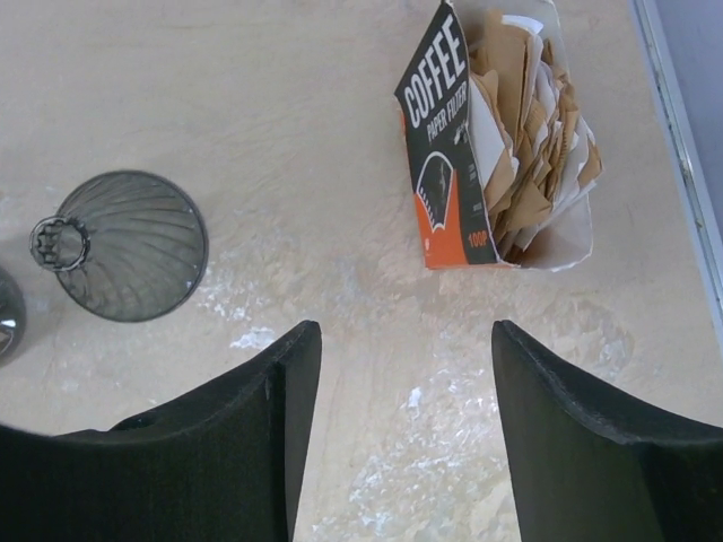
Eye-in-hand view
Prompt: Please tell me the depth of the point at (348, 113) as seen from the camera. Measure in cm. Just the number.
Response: 36.8

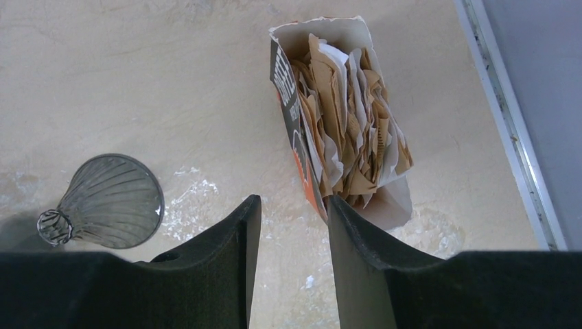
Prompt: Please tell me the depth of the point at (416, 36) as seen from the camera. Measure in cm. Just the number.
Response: 29.8

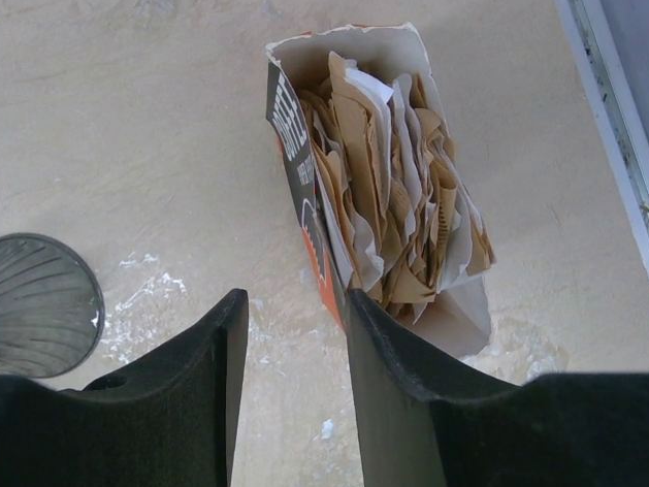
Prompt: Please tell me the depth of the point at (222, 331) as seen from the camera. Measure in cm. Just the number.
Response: 10.1

